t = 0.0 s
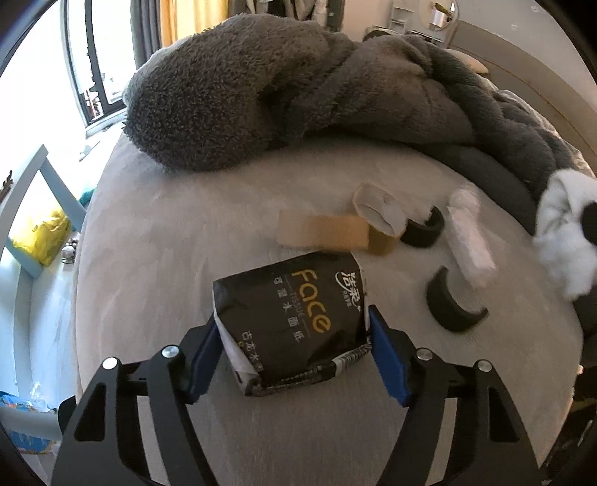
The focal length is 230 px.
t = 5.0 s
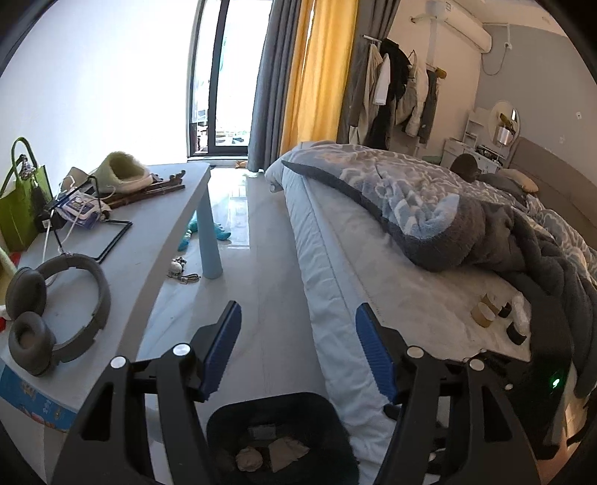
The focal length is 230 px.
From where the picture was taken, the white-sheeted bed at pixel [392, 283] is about thirty-five centimetres away.
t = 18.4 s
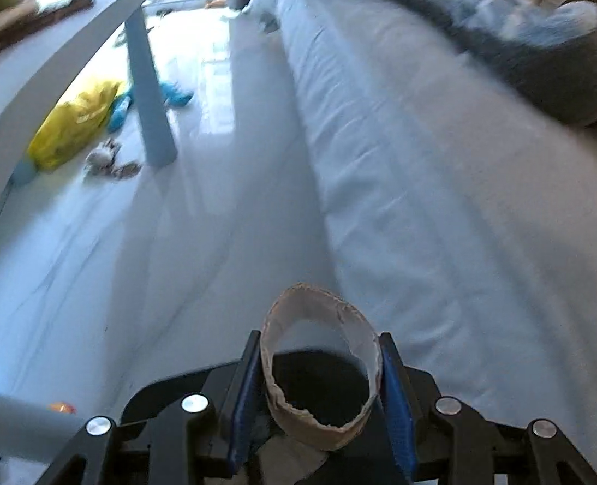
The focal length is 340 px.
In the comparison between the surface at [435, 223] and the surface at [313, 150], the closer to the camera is the surface at [435, 223].
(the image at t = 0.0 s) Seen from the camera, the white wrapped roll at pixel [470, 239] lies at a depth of thirteen centimetres.
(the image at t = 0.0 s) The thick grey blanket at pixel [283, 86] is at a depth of fifteen centimetres.
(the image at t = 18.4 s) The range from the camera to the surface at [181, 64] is one hundred eight centimetres.
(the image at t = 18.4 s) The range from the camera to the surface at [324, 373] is twenty-seven centimetres.
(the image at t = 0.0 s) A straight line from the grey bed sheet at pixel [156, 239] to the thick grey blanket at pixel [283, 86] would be fifteen centimetres long.
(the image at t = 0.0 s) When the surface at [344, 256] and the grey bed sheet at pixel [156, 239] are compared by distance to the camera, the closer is the surface at [344, 256].
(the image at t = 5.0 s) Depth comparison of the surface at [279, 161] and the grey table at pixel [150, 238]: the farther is the surface at [279, 161].
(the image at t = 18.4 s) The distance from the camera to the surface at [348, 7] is forty-one centimetres.
